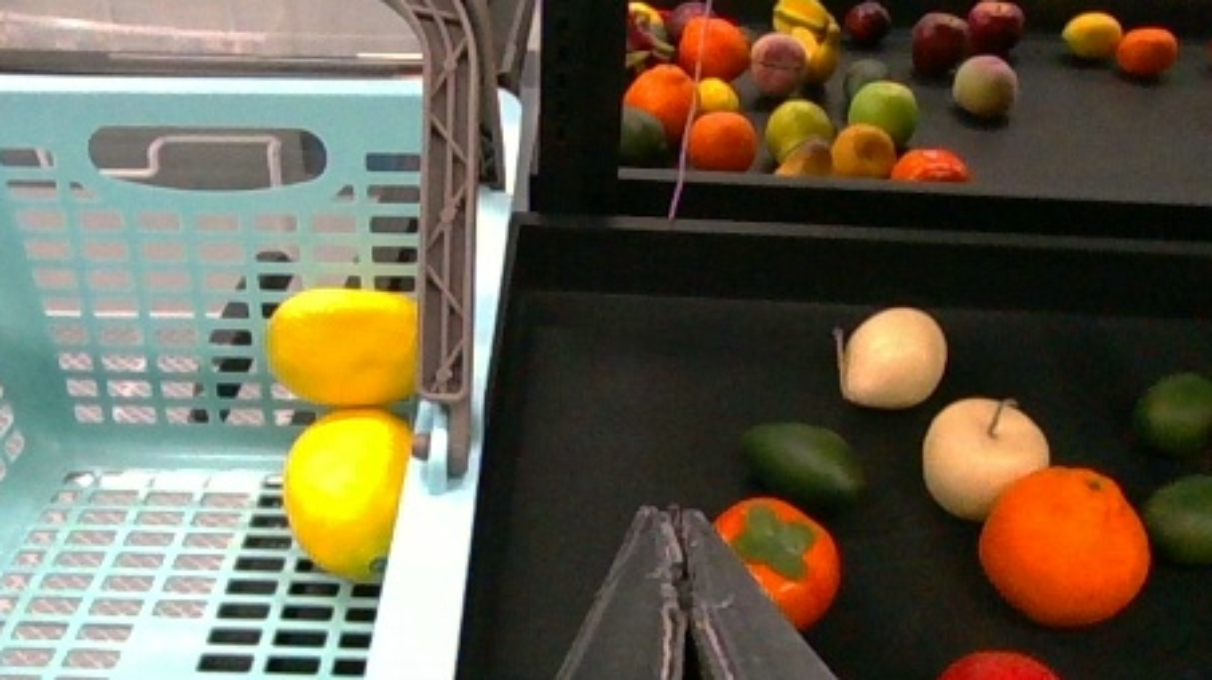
Which side of centre, left or right, is the only one the lemon at (346, 461) is present in?
left
Does dragging the orange at (1066, 555) rightward take it away from the middle of the image?
yes
If the orange at (1066, 555) and the lemon at (346, 461) were packed into a tray keeping their left-to-right order from the photo, which end would the orange at (1066, 555) go in, right or left?
right
